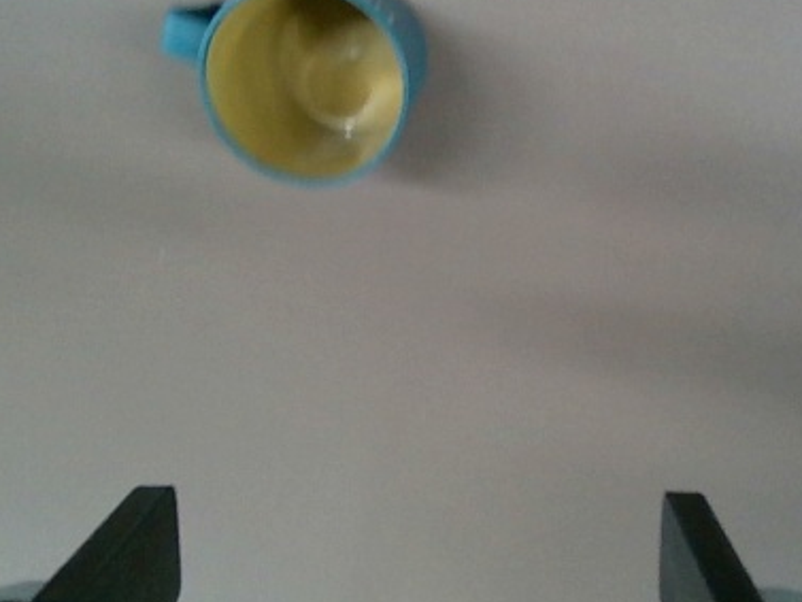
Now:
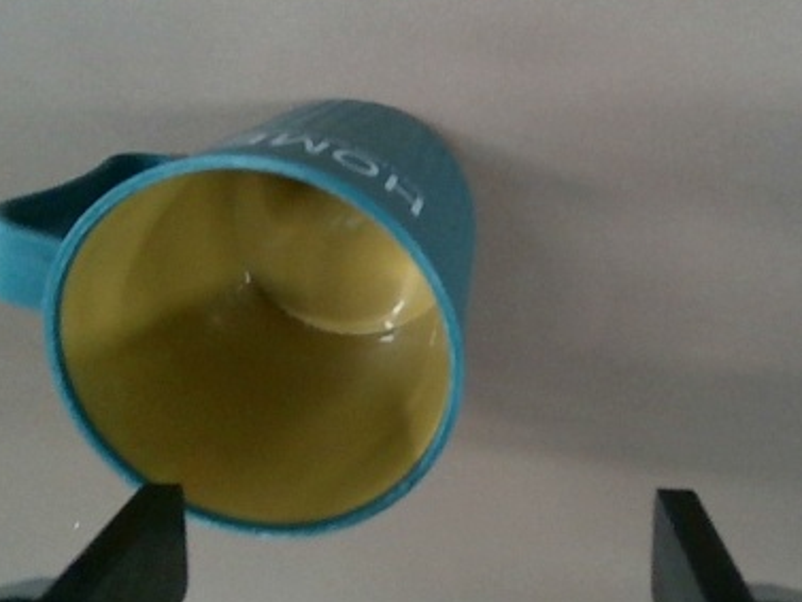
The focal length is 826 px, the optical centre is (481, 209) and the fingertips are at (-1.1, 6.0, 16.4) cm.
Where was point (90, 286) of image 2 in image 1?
[220, 47]
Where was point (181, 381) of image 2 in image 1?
[251, 116]
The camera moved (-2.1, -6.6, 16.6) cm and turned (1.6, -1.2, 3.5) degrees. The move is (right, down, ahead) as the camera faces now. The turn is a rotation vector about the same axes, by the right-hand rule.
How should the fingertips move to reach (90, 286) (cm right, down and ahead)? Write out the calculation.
In image 1: (220, 47)
Lens distortion: small
Without the rotation = (220, 47) rotated by (-1.6, 1.2, -3.5) degrees = (232, 87)
Disparity in y = 87 - 286 = -199 px
Pixels from centre = 87 - 209 = -122 px
Depth = (focal length · move down - pixels from centre · move ahead) / disparity = (826 · (-6.6) - (-122) · 16.6) / (-199) = (-5451.6 - (-2025.2)) / (-199) = -3426.4 / (-199) = 17.2 cm
Right of the camera = (x - centre x) · depth / focal length = (90 - 481) · 17.2 / 826 = -8.1 cm
Down from the camera = (y - centre y) · depth / focal length = (286 - 209) · 17.2 / 826 = 1.6 cm
Offset = (right, down, depth) - fingertips = (-8.1, 1.6, 17.2) - (-1.1, 6.0, 16.4) = (-7.0, -4.4, 0.8) cm
Between the fingers? no
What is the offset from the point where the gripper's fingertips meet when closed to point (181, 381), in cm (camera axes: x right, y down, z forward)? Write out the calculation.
In image 1: (251, 116)
Lens distortion: small
Without the rotation = (251, 116) rotated by (-1.6, 1.2, -3.5) degrees = (266, 153)
Disparity in y = 153 - 381 = -228 px
Pixels from centre = 153 - 209 = -56 px
Depth = (focal length · move down - pixels from centre · move ahead) / disparity = (826 · (-6.6) - (-56) · 16.6) / (-228) = (-5451.6 - (-929.6)) / (-228) = -4522 / (-228) = 19.8 cm
Right of the camera = (x - centre x) · depth / focal length = (181 - 481) · 19.8 / 826 = -7.2 cm
Down from the camera = (y - centre y) · depth / focal length = (381 - 209) · 19.8 / 826 = 4.1 cm
Offset = (right, down, depth) - fingertips = (-7.2, 4.1, 19.8) - (-1.1, 6.0, 16.4) = (-6.1, -1.9, 3.4) cm
Between the fingers? no
